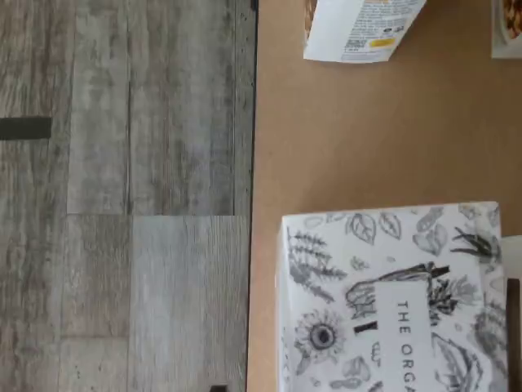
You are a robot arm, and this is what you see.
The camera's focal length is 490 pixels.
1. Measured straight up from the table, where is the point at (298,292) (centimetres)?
18.2
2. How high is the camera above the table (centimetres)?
32.6
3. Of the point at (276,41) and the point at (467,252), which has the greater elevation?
point at (467,252)
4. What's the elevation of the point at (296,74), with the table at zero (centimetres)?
0.0
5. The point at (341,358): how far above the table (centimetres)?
18.5
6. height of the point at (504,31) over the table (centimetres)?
2.1
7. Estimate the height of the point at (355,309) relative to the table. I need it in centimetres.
18.5
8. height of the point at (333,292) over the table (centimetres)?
18.4
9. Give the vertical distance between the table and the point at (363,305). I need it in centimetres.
18.5
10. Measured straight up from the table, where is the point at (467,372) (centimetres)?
18.8
